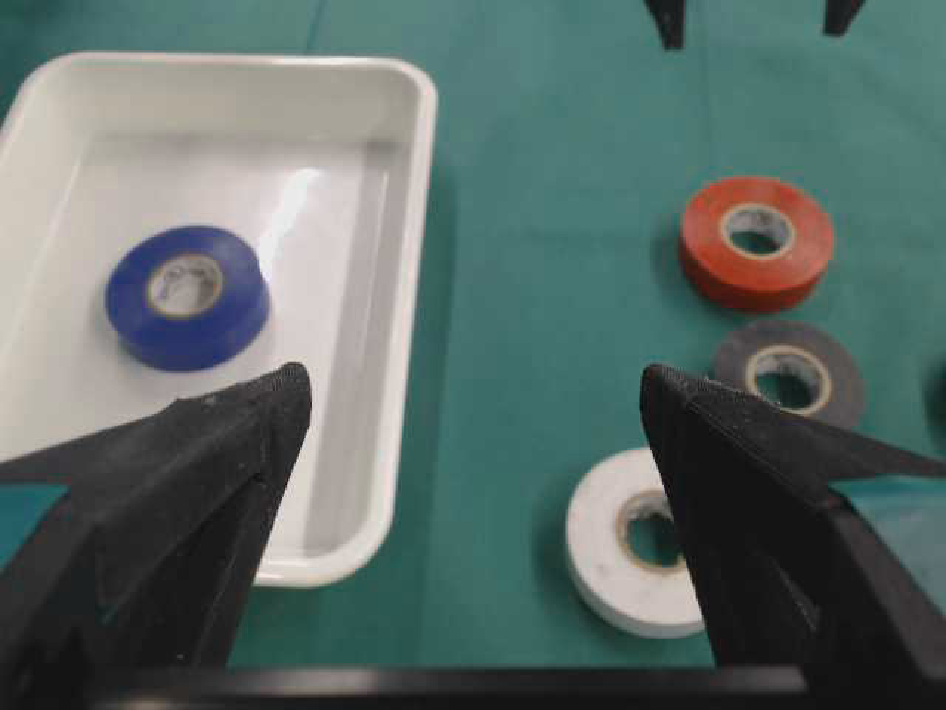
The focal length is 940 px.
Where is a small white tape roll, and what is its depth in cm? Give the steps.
Position in the image: (642, 598)
Opposite edges: (597, 465), (649, 637)
Span in the image = √((649 - 597)² + (637 - 465)²) = 180 px
Physical span ≈ 7.3 cm
Distance from the camera = focal length × physical span / span in the image = 940 × 7.3 / 180 = 38.1 cm
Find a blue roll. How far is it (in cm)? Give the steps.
Position in the image: (185, 296)
Opposite edges: (113, 325), (259, 273)
Span in the image = √((259 - 113)² + (325 - 273)²) = 155 px
Physical span ≈ 7.2 cm
Distance from the camera = focal length × physical span / span in the image = 940 × 7.2 / 155 = 43.7 cm
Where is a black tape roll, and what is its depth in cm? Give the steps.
Position in the image: (790, 351)
Opposite edges: (727, 338), (864, 395)
Span in the image = √((864 - 727)² + (395 - 338)²) = 148 px
Physical span ≈ 6.5 cm
Distance from the camera = focal length × physical span / span in the image = 940 × 6.5 / 148 = 41.3 cm
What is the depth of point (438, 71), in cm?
57.1
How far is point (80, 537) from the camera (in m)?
0.091
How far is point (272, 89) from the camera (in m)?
0.523
